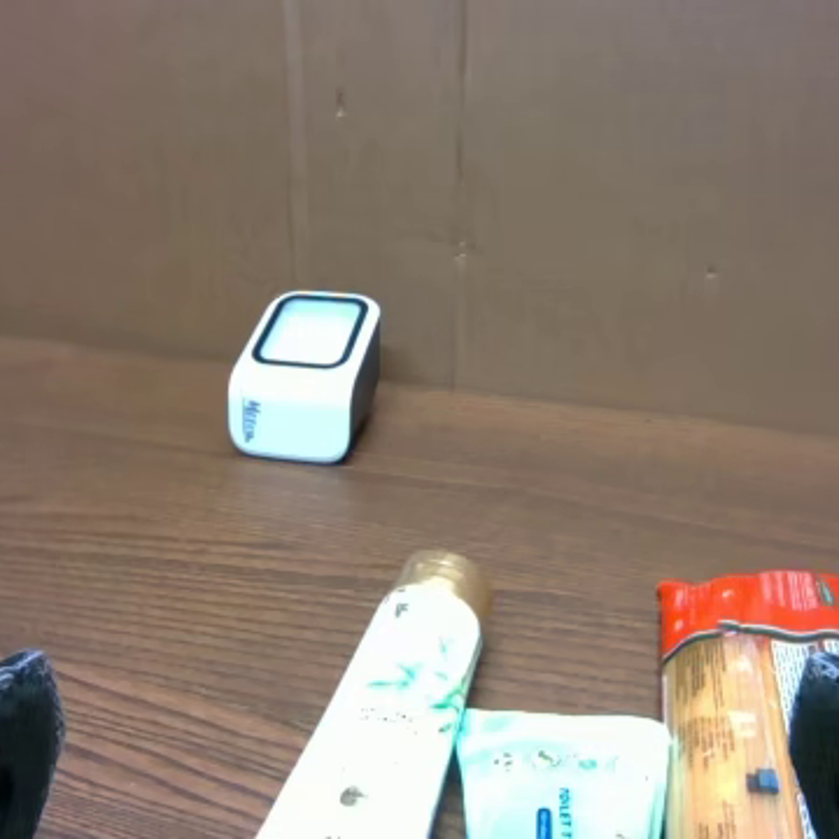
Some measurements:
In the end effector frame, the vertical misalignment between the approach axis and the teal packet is 15.7 centimeters down.
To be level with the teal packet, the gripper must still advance 12.1 centimeters.
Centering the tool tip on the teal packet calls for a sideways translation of 4.9 centimeters right.
